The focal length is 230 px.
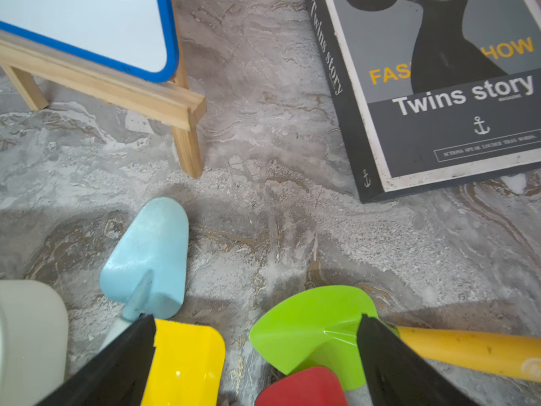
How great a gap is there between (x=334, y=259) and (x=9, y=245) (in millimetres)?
298

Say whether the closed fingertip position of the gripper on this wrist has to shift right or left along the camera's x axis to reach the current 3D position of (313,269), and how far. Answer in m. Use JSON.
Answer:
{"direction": "right", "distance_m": 0.041}

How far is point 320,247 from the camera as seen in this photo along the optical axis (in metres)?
0.203

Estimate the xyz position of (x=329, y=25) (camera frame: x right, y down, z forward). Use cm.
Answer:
(5.2, -14.8, 20.4)

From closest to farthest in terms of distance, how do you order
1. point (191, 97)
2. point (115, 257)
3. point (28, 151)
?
point (191, 97), point (115, 257), point (28, 151)

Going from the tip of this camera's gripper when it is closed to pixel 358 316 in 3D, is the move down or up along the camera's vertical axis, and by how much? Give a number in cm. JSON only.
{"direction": "down", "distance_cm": 3.5}

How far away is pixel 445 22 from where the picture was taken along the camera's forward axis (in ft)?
0.665

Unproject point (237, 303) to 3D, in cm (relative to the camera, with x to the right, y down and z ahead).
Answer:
(-2.9, 7.9, 19.3)

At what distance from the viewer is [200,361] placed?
167 mm

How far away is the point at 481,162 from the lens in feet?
0.574

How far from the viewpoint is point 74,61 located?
134 millimetres

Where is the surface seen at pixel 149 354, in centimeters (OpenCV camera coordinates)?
(-4.9, 5.7, 9.0)

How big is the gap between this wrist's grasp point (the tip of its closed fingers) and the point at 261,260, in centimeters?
10.4

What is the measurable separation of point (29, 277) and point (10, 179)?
9.6 centimetres

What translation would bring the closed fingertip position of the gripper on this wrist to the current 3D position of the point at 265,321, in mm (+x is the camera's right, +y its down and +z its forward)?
(0, 35, 79)

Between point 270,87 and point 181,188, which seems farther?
point 270,87

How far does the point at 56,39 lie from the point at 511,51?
0.344 meters

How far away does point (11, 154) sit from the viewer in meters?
0.216

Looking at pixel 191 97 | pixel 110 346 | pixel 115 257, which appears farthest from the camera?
pixel 115 257

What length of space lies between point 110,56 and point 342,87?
0.179m

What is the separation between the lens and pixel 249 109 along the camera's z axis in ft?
0.751

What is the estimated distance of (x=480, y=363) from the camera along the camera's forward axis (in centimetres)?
16.9

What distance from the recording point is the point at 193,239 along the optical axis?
202 mm

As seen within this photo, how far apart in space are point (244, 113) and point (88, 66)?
0.420 ft

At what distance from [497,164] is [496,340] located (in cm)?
11.6

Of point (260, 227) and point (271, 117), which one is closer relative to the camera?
point (260, 227)

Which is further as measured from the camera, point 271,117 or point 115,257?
point 271,117
